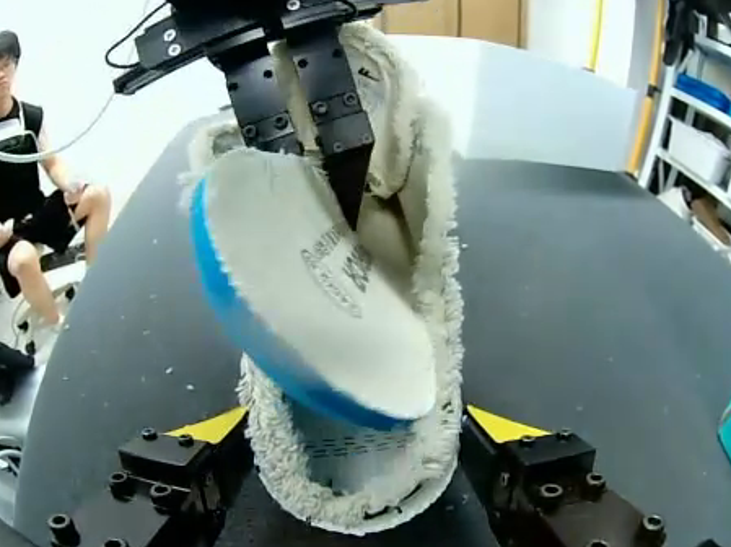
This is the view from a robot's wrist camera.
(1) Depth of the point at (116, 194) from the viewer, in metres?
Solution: 1.388m.
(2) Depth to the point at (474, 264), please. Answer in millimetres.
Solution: 214mm.
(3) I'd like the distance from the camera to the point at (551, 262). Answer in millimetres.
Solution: 220mm.
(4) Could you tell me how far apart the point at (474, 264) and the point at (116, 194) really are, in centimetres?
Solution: 182.7cm.
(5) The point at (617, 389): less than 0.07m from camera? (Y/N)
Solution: N.
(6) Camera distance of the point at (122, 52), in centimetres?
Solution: 100.0cm.
